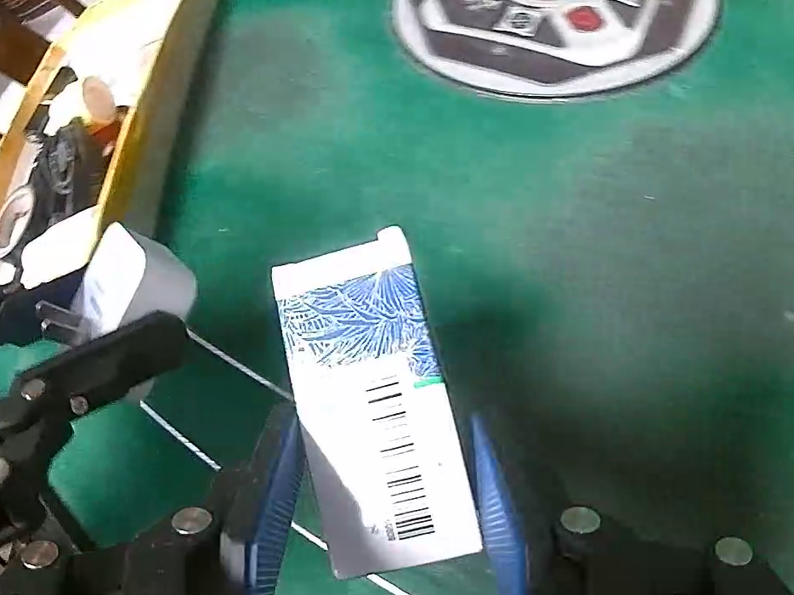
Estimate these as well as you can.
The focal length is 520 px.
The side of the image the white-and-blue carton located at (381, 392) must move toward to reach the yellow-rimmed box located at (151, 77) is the left.
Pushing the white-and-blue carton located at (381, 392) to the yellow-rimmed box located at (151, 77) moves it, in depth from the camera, farther
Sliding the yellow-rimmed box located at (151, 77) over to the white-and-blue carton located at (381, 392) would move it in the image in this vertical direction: down.
